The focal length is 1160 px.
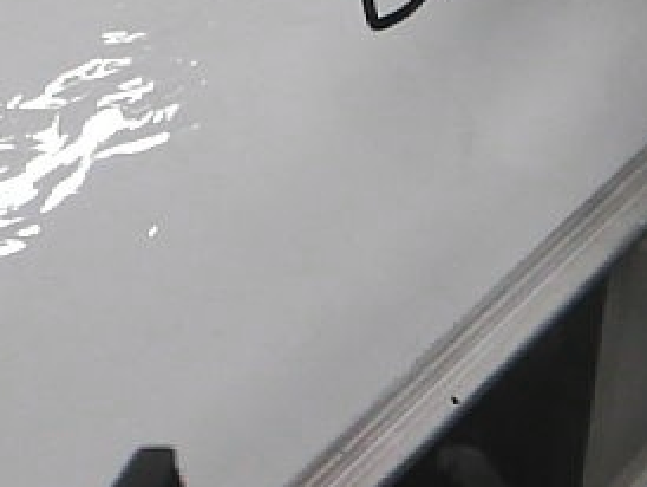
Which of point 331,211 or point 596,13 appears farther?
point 596,13

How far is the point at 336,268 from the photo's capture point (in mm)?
310

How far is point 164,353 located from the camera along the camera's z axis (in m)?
0.29

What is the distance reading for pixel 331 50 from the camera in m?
0.31

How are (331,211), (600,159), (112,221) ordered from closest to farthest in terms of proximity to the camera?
(112,221) → (331,211) → (600,159)

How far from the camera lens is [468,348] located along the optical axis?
1.075 feet

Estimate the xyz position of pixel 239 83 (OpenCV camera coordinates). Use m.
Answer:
(-0.021, -0.041, 0.296)

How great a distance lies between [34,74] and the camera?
0.890 ft

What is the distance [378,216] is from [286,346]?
44mm

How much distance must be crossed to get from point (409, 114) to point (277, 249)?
0.180 feet

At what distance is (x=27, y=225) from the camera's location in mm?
271

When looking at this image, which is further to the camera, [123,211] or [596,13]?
[596,13]

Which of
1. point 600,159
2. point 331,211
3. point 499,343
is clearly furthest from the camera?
point 600,159

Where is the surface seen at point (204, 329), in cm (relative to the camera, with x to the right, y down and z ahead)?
(-3.0, 2.2, 29.2)

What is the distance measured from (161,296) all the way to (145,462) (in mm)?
184

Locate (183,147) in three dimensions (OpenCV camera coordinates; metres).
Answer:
(-0.035, -0.024, 0.289)

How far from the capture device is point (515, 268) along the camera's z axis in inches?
13.31

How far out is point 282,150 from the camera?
0.30 metres

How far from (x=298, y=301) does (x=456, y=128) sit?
0.226 feet

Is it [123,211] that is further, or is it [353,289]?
[353,289]

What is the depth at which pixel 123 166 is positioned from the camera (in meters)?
0.28

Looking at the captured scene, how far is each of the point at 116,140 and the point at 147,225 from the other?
0.073ft

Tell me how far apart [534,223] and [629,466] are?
402mm
